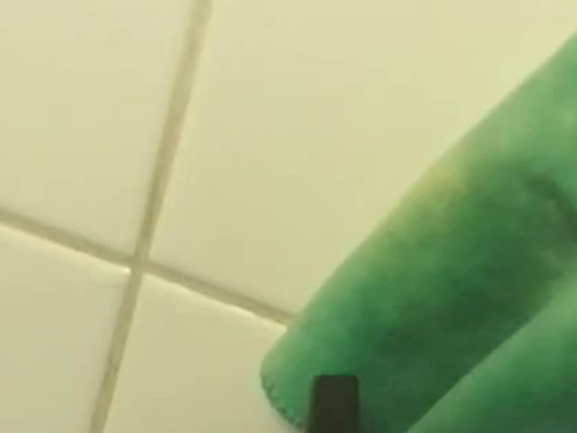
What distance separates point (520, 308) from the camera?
17.2cm

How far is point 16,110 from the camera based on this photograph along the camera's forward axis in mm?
212

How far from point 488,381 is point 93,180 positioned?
3.57 inches

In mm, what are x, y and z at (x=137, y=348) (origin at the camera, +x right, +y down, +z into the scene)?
(-32, 28, 220)

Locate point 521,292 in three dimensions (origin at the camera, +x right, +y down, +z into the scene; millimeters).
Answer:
(39, 13, 170)

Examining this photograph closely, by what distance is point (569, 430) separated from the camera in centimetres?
17.2

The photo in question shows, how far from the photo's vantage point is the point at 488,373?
17.2 cm

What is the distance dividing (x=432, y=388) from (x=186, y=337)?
5.6cm

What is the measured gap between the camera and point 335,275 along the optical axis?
0.191 meters

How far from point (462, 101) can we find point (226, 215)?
0.052m

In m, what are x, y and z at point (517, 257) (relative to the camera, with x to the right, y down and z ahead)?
(0.038, 0.007, 0.167)

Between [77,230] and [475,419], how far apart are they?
0.092m

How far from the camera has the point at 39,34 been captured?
8.13 inches

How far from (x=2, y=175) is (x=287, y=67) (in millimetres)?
64

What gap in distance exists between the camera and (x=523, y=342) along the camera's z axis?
16.8cm

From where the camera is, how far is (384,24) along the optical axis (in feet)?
0.626

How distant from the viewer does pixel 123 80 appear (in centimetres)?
20.5
